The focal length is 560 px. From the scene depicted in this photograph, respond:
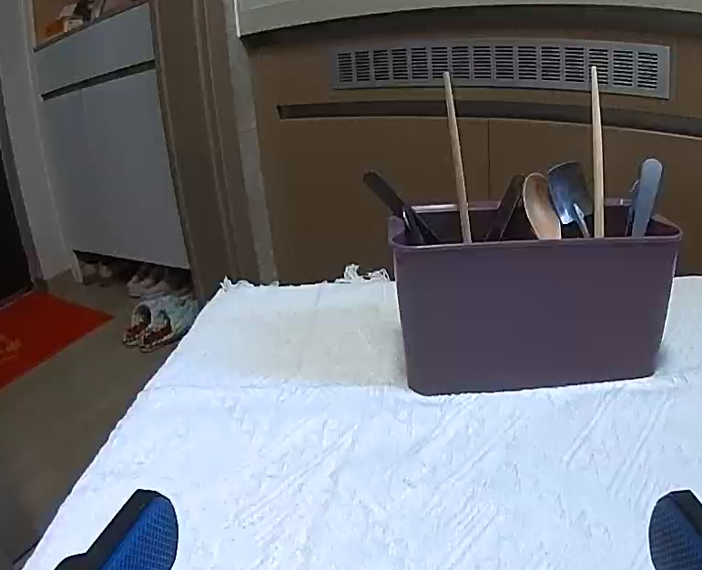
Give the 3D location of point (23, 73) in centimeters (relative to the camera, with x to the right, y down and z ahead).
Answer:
(-131.6, -85.4, 184.3)

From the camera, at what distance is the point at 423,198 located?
99.9cm

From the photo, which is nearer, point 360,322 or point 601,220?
point 601,220

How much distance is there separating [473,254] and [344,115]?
0.766 m

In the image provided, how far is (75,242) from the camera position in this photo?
2126mm

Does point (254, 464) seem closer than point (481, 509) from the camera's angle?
No

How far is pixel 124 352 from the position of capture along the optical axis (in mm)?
1568

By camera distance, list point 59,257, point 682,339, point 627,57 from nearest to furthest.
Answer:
point 682,339
point 627,57
point 59,257

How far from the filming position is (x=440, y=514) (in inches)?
10.63

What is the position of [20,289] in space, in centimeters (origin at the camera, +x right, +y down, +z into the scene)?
(-142.9, -1.0, 211.9)

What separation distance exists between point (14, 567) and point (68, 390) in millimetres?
688

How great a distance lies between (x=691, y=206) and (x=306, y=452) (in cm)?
71.2

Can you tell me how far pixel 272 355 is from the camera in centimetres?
43.9

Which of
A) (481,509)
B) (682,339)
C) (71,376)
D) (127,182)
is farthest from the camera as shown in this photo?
(127,182)

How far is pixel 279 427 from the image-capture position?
35.4 centimetres

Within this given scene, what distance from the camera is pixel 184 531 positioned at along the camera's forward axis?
276 millimetres

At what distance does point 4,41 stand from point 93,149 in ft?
2.203

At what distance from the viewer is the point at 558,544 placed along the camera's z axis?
238 mm

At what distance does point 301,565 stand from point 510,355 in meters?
0.187

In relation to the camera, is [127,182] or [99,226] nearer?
[127,182]

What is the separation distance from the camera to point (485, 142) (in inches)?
35.07

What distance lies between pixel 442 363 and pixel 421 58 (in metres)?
0.695

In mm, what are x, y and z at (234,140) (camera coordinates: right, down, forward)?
(-240, -294, 1101)
